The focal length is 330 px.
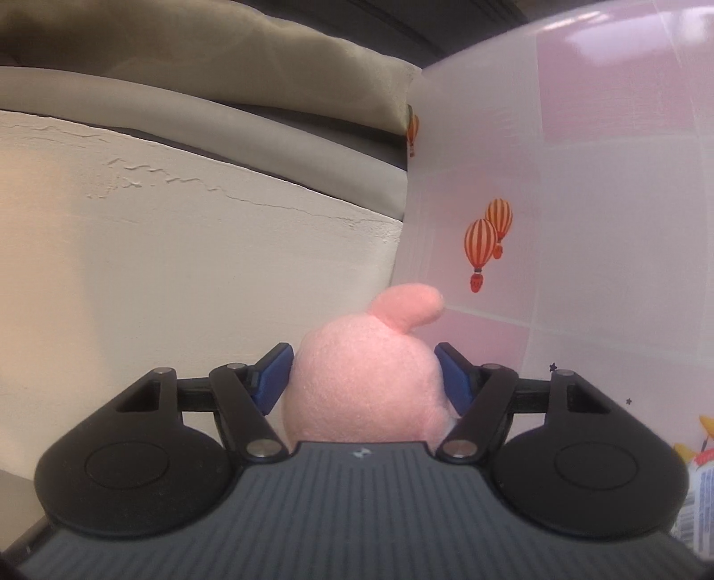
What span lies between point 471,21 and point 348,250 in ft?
1.448

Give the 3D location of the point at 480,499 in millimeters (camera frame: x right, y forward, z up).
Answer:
(19, 43, -37)

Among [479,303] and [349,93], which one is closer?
[479,303]

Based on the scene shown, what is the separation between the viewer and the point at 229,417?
65 mm

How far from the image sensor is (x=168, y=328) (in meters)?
0.202

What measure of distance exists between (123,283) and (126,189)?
62 mm

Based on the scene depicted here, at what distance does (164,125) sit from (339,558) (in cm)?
24.5

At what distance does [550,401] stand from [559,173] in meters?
0.153

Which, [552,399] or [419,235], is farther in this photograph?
[419,235]

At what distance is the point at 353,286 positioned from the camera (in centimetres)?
28.0

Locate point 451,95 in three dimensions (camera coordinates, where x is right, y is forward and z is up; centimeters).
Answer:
(7.6, 25.2, 15.5)

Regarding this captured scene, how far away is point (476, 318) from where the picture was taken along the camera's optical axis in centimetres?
21.1

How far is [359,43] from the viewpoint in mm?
307

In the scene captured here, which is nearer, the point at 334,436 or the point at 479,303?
the point at 334,436

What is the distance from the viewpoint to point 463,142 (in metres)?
0.238

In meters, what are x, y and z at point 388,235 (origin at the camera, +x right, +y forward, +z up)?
(0.022, 0.293, 0.034)

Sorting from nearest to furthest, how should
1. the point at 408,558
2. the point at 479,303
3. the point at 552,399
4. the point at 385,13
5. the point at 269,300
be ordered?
the point at 408,558, the point at 552,399, the point at 479,303, the point at 269,300, the point at 385,13

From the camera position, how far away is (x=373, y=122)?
11.10 inches

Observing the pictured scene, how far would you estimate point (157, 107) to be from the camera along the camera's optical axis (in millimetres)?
177

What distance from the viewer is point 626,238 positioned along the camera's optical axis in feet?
0.430

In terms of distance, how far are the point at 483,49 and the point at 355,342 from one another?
0.262 metres

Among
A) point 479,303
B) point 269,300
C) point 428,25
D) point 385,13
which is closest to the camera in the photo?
point 479,303

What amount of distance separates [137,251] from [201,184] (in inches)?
2.48
